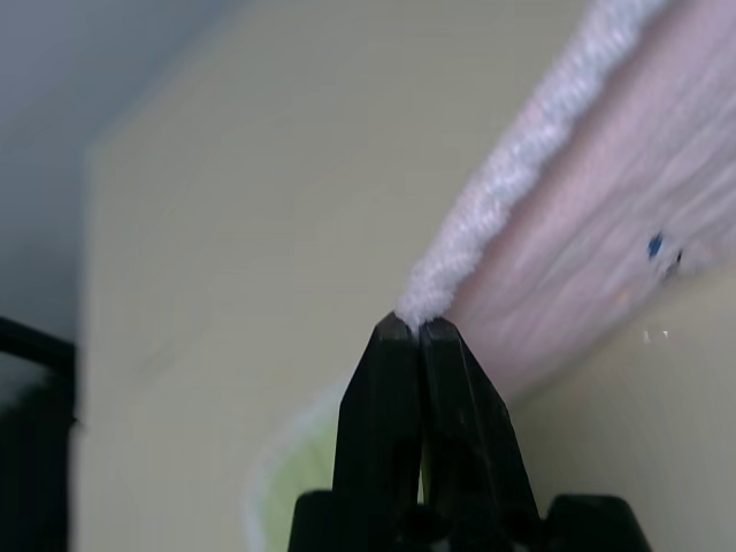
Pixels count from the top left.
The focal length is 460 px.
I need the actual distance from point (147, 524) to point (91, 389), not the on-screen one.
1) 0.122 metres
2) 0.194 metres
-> 2
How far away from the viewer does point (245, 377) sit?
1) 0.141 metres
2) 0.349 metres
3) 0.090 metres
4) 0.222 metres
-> 2
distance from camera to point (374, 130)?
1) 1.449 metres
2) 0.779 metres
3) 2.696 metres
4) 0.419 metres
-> 4
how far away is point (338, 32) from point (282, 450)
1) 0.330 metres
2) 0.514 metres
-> 2
